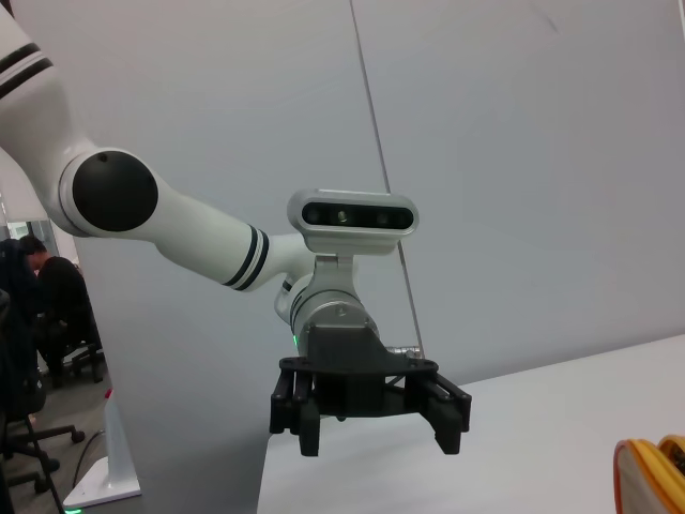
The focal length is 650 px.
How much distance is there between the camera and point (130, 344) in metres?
0.801

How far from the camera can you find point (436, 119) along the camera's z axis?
81.1 centimetres

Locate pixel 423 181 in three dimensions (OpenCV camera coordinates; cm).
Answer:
(9.3, -9.7, 81.9)

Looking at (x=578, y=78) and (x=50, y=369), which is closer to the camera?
(x=578, y=78)

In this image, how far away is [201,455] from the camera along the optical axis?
32.44 inches

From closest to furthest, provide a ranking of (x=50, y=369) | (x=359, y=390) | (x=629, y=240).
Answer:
(x=359, y=390) → (x=629, y=240) → (x=50, y=369)

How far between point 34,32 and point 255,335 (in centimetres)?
43.6

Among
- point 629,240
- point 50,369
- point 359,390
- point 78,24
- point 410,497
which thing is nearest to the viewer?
point 359,390

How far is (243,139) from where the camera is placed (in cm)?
78.9

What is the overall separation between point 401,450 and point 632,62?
561 mm

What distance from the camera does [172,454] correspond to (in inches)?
32.32

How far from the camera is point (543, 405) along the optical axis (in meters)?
0.713

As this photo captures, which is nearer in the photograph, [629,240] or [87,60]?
[87,60]

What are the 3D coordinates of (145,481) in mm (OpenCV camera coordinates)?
(-258, 281, 823)

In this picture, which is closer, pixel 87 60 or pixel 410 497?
pixel 410 497

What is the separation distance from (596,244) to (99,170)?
0.639 m

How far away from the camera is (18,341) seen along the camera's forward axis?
3.125 metres

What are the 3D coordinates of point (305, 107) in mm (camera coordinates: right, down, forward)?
(-54, -184, 792)

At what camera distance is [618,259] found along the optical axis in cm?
85.5

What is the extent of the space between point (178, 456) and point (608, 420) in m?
0.511

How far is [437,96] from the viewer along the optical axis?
2.651 feet

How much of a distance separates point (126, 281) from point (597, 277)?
1.965ft

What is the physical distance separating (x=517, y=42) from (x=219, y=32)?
1.192 ft
